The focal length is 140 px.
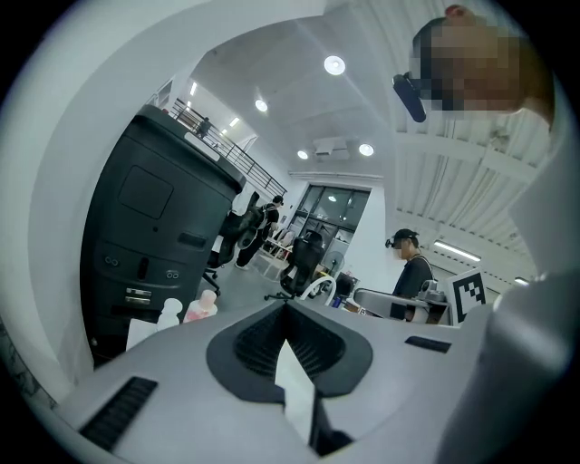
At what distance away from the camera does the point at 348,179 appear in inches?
212.55

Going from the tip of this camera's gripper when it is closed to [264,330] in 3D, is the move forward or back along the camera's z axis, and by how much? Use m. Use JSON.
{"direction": "back", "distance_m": 0.033}

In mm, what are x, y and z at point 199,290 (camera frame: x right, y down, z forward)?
(-897, 599, 1201)

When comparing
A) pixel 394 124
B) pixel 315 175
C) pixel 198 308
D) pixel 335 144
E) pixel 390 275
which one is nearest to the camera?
pixel 198 308

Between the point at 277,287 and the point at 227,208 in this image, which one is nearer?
the point at 227,208

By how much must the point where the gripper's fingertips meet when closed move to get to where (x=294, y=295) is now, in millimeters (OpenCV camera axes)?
(83, 849, 1716)

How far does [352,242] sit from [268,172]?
4.964 m

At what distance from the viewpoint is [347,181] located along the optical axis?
5395mm

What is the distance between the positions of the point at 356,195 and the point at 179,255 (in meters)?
6.141

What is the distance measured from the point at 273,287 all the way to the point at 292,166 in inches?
258.42

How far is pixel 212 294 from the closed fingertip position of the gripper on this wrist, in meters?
0.238

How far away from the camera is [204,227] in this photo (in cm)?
49.1

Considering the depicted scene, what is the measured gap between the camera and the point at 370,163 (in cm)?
439.0

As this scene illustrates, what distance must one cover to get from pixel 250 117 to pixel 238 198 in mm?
6035

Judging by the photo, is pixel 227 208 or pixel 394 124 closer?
pixel 227 208

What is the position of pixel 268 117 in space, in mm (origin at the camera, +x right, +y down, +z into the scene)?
(-758, -4616, 4535)

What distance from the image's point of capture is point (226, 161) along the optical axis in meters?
0.408

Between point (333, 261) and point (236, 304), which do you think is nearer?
point (236, 304)

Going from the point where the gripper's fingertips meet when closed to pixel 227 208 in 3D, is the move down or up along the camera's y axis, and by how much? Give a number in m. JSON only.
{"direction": "up", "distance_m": 0.157}

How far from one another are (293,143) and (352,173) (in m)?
2.875

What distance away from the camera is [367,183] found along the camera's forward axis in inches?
191.09

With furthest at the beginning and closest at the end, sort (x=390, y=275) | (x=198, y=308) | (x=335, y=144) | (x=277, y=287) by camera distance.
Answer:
(x=335, y=144) > (x=390, y=275) > (x=277, y=287) > (x=198, y=308)

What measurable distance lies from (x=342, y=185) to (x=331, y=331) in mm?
6355

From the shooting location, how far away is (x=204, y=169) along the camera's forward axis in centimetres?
41.3

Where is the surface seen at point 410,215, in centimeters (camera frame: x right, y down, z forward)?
(263.8, -36.0, 234.1)

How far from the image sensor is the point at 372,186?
4.701 metres

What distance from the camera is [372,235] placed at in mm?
4226
